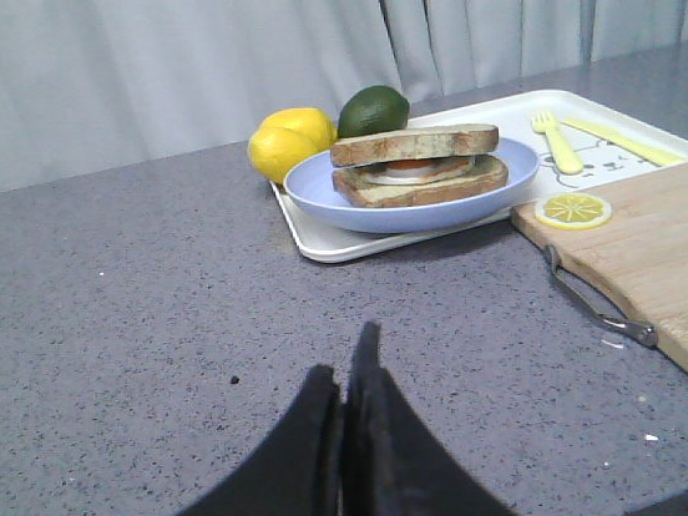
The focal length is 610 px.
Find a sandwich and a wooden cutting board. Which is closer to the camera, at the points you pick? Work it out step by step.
Sandwich: pixel (430, 165), depth: about 50.7 cm
Wooden cutting board: pixel (671, 258), depth: about 41.2 cm
Compare the depths: 41.2 < 50.7
Closer to the camera: wooden cutting board
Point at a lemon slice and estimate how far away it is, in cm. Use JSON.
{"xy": [566, 211], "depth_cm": 47.8}
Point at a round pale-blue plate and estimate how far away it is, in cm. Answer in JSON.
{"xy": [308, 183], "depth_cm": 58.4}
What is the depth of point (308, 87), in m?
0.79
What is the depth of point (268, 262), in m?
0.52
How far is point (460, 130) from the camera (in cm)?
49.8
